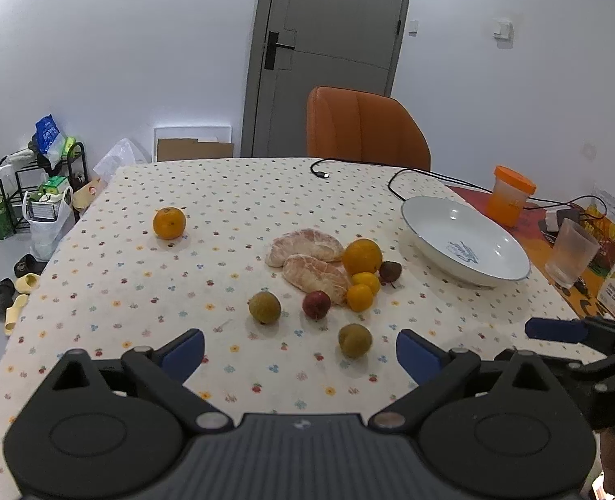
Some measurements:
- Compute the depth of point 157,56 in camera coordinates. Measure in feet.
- ~4.1ft
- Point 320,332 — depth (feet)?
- ~0.8ft
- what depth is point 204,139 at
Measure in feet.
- ~5.3ft
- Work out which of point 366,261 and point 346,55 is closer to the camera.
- point 366,261
